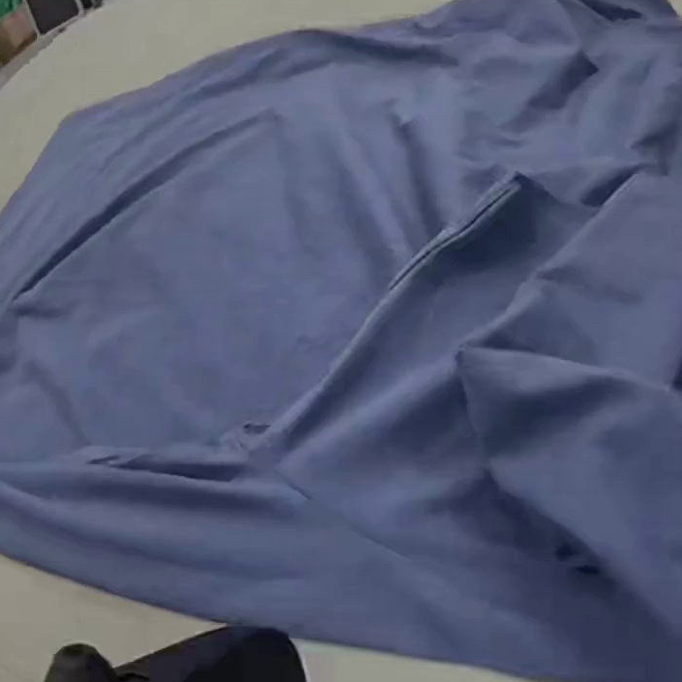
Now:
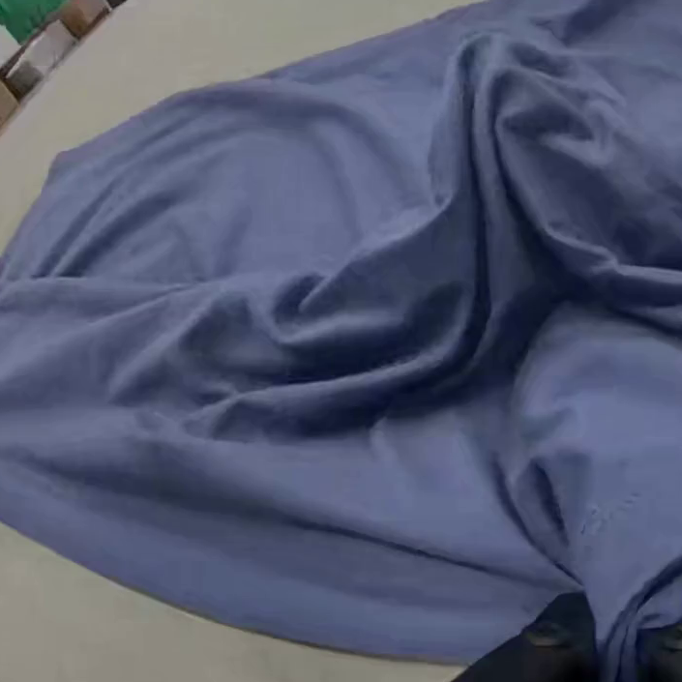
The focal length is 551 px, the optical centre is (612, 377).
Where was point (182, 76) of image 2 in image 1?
[169, 87]
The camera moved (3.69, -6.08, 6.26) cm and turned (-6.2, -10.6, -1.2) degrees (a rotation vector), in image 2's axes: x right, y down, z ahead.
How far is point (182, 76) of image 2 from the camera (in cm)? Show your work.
Same point in image 1: (169, 87)
Lens distortion: too large to triangulate
Depth ≈ 34.6 cm
